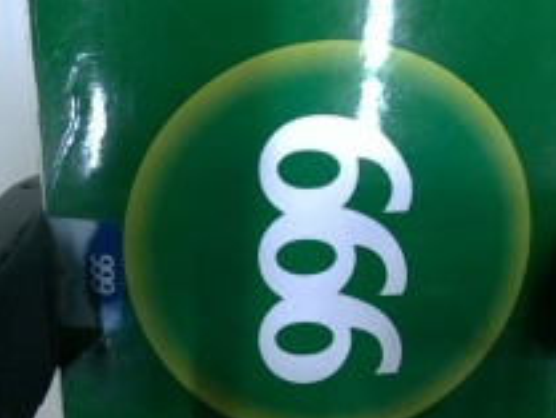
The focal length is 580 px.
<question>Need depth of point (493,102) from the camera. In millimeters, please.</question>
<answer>about 75 mm</answer>
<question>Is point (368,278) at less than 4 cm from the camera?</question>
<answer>nope</answer>
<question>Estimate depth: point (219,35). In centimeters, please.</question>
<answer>about 7.0 cm</answer>
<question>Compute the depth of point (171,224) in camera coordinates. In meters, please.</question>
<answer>about 0.078 m</answer>
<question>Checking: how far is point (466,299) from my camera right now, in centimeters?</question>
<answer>about 8.3 cm</answer>
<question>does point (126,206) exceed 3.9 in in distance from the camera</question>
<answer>nope</answer>
